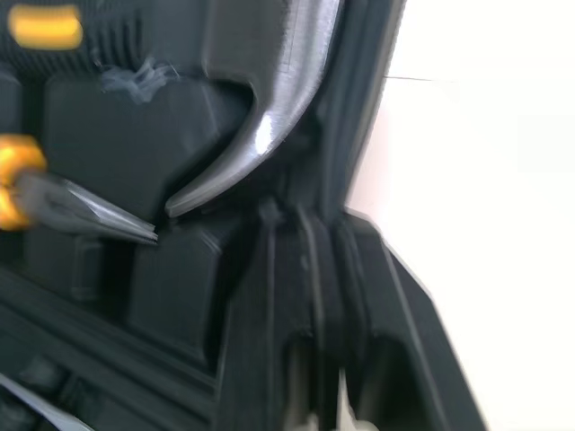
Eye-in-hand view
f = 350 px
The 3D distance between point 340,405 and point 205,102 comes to 69 mm.
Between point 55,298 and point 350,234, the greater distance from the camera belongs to point 55,298.
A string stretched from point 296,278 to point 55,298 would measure 84 mm.
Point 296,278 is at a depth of 63 mm.
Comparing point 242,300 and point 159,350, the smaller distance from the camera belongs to point 242,300.
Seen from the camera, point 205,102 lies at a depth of 80 mm.
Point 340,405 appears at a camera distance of 62 mm.
